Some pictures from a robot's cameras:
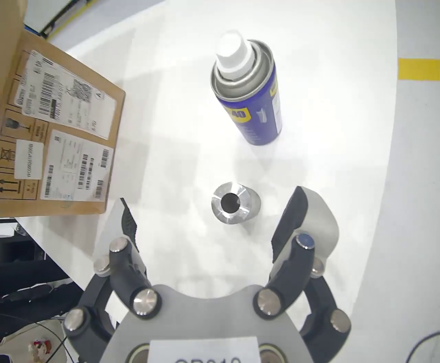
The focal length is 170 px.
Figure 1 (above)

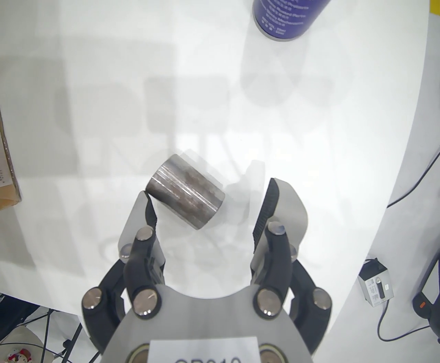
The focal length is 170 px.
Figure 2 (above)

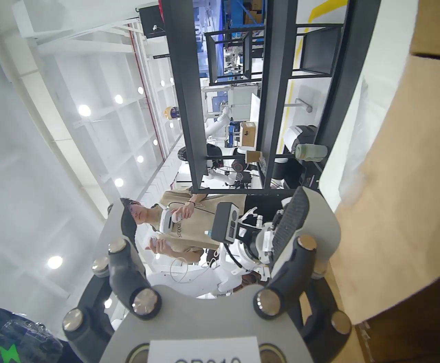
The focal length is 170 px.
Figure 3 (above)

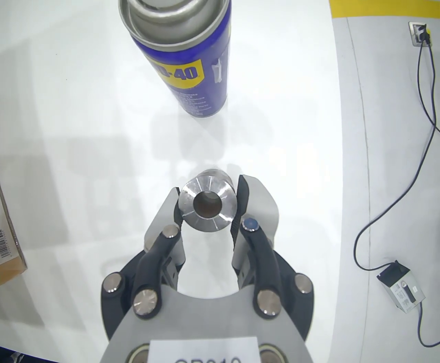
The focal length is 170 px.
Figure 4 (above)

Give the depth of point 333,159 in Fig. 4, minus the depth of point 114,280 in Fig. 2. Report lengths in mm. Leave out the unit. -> 69
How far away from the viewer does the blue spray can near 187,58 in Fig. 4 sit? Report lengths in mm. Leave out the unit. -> 66
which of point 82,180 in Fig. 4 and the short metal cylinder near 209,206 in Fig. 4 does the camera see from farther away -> point 82,180 in Fig. 4
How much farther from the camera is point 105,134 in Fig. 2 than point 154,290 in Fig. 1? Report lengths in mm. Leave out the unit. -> 82
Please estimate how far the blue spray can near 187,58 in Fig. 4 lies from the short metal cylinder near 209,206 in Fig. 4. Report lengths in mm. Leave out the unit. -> 76
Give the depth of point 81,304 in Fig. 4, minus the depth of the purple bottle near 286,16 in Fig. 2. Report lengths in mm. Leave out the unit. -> 104
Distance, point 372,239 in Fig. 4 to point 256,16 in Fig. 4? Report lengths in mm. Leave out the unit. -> 1003
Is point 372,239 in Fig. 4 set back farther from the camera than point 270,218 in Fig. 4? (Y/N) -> Y
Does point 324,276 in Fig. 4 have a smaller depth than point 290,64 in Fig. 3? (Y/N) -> Y
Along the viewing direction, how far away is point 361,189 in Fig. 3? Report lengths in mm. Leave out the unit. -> 163
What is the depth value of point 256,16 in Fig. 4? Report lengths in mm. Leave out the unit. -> 135
